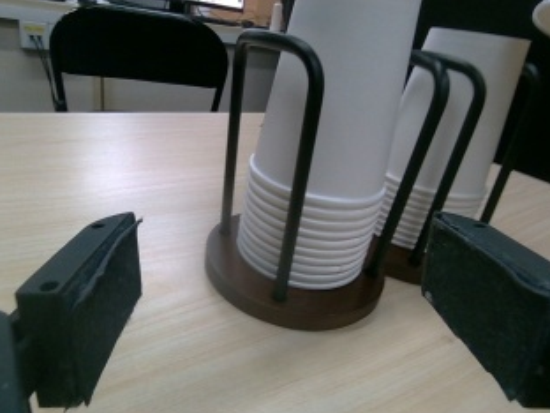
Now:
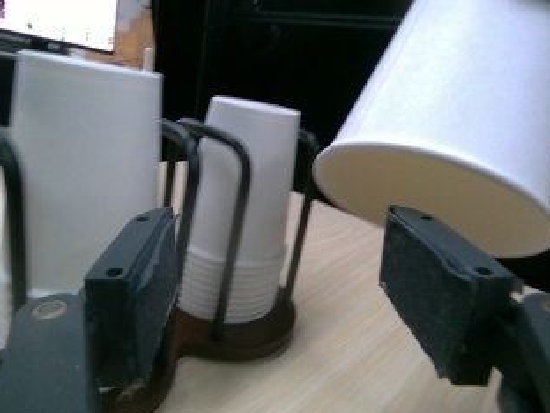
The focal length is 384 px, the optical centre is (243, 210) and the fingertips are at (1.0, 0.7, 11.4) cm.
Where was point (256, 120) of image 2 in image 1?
[485, 50]
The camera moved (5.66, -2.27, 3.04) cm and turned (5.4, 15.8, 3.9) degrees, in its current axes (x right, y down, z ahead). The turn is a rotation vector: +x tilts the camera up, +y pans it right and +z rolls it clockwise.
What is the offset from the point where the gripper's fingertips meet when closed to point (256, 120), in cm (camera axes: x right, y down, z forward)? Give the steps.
In image 1: (485, 50)
Lens distortion: small
Corrected for the turn = (485, 50) rotated by (-5.4, -15.8, -3.9) degrees = (343, 96)
Disparity in x = 343 - 256 = 87 px
Pixels from centre = 343 - 243 = 100 px
Depth = (focal length * move right - pixels from centre * move ahead) / disparity = (384 * 5.66 - 100 * 3.04) / 87 = (2173.44 - 304) / 87 = 1869.44 / 87 = 21.5 cm
Right of the camera = (x - centre x) * depth / focal length = (256 - 243) * 21.5 / 384 = 0.7 cm
Down from the camera = (y - centre y) * depth / focal length = (120 - 210) * 21.5 / 384 = -5.0 cm
From the fingertips = (right, down, depth) - fingertips = (0.7, -5.0, 21.5) - (1.0, 0.7, 11.4) = (-0.3, -5.7, 10.1) cm
Between the fingers? no
